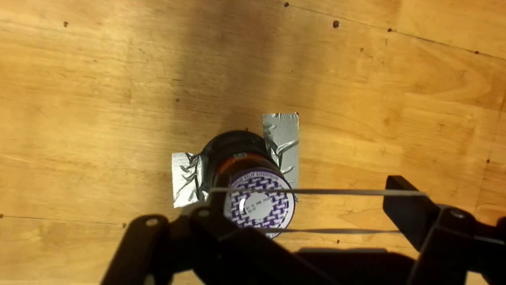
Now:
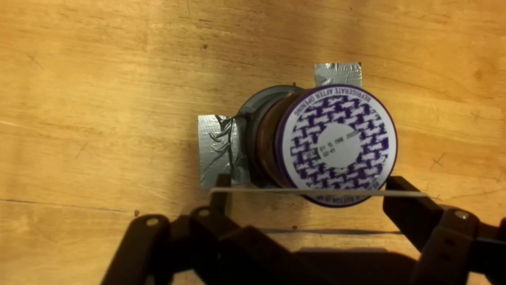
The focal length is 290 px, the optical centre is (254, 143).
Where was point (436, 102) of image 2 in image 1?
[354, 142]
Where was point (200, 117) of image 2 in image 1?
[173, 154]
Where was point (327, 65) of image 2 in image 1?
[272, 114]
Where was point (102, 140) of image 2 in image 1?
[96, 172]
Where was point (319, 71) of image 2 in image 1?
[266, 119]
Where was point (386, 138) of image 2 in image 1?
[287, 201]
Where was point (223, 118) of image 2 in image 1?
[191, 155]
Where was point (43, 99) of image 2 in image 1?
[48, 141]
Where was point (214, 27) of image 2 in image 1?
[185, 85]
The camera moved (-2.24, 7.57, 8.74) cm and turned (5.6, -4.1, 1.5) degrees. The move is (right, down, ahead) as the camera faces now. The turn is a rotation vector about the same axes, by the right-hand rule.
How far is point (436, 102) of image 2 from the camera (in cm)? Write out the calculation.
Match in image 1: (354, 142)
Lens distortion: small
Corrected for the turn = (354, 142) rotated by (-5.6, 4.1, -1.5) degrees = (379, 168)
Parallax in y = 168 - 102 = 66 px
Pixels from centre = 168 - 143 = 25 px
Depth = (focal length * move down - pixels from centre * move ahead) / parallax = (290 * 7.57 - 25 * 8.74) / 66 = (2195.3 - 218.5) / 66 = 1976.8 / 66 = 30.0 cm
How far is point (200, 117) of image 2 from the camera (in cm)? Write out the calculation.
Match in image 1: (173, 154)
Lens distortion: small
Corrected for the turn = (173, 154) rotated by (-5.6, 4.1, -1.5) degrees = (195, 184)
Parallax in y = 184 - 117 = 67 px
Pixels from centre = 184 - 143 = 41 px
Depth = (focal length * move down - pixels from centre * move ahead) / parallax = (290 * 7.57 - 41 * 8.74) / 67 = (2195.3 - 358.34) / 67 = 1836.96 / 67 = 27.4 cm
